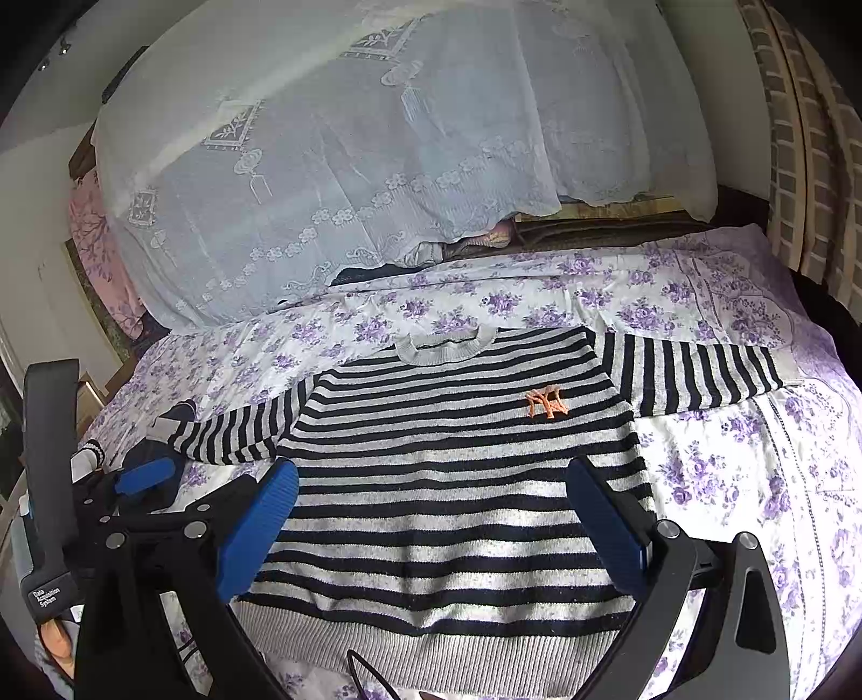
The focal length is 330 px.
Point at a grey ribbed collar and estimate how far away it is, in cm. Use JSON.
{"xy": [423, 351], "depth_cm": 51.5}
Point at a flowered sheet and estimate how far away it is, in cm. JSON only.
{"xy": [710, 460], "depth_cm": 23.3}
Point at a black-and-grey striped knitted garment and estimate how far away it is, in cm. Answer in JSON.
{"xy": [432, 547], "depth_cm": 24.7}
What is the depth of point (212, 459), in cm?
40.4
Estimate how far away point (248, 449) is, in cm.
40.6
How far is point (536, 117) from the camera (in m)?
0.501
